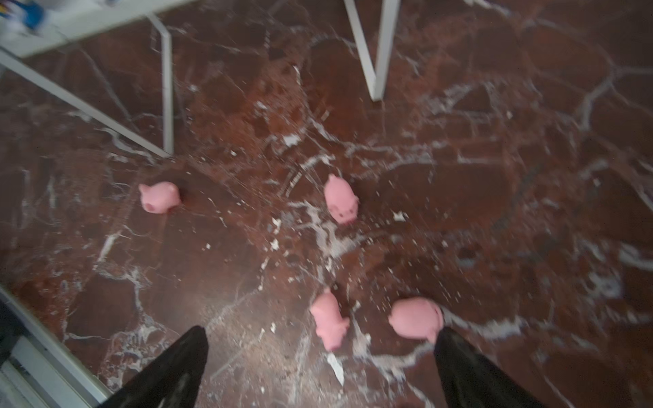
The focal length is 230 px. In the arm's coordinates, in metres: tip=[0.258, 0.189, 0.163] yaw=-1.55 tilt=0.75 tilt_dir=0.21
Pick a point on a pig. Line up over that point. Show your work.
Pig: pixel (332, 325)
Spot straight below the gripper: (341, 297)
Error right in the picture ≈ -0.007 m
Error up in the picture ≈ -0.019 m
Picture right, in the arm's axes = (cos(yaw), sin(yaw)) = (cos(-1.55), sin(-1.55)) = (0.021, -1.000)
Picture up, in the arm's axes = (-sin(yaw), cos(yaw)) = (1.000, 0.021)
Move = error right · picture right + error up · picture up = -0.007 · (0.021, -1.000) + (-0.019) · (1.000, 0.021) = (-0.019, 0.007) m
New position = tip + move = (0.258, 0.189) + (-0.019, 0.007) = (0.239, 0.196) m
Distance to move = √((-0.019)² + 0.007²) = 0.02025 m
Lined up before moving (within 0.02 m)? 0.02025 ≥ 0.02, so no
